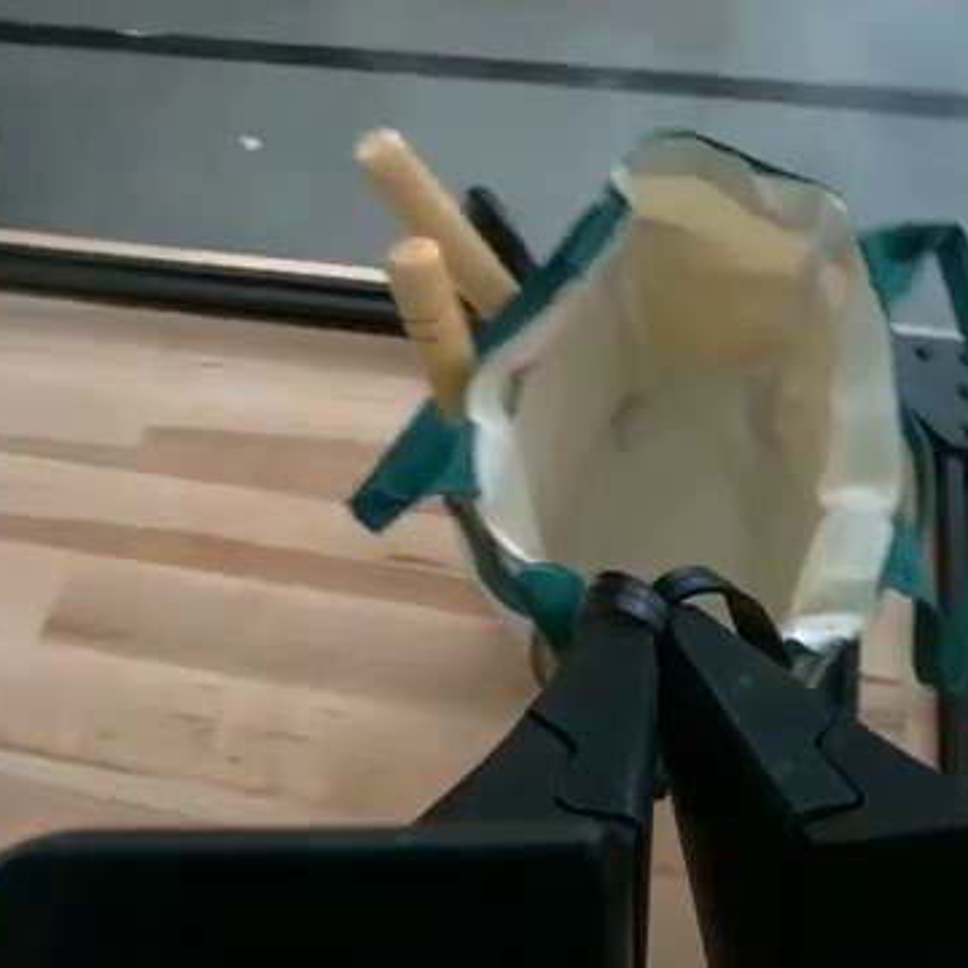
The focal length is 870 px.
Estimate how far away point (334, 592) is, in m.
0.393
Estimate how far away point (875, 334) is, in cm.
28.4
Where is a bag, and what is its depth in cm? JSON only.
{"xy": [684, 434], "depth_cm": 40.9}
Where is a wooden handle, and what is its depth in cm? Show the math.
Pixel: (420, 283)
Edges: (405, 239), (465, 409)
Size in the image = sqrt((465 - 405)^2 + (409 - 239)^2) = 180 px
Actual size ≈ 5.0 cm
Depth = focal length * actual size / size in the image = 870 * 5.0 / 180 = 24.2 cm
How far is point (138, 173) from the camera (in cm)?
176.7
